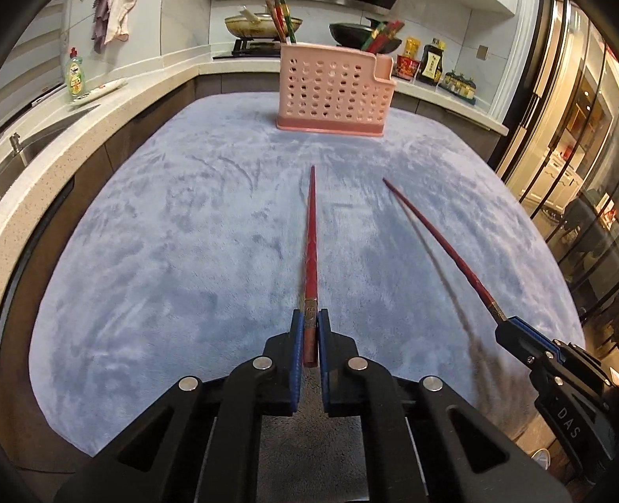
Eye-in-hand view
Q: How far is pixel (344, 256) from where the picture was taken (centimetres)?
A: Somewhere near 20.1 centimetres.
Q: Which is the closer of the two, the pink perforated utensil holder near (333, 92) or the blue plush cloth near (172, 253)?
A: The blue plush cloth is closer to the camera.
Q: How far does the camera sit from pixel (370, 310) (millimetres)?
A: Depth: 171 millimetres.
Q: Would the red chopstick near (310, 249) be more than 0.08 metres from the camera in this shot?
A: Yes.
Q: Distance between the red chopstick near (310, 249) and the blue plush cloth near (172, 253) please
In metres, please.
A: About 0.118 metres.
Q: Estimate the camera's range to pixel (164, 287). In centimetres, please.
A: The depth is 16.2 centimetres.
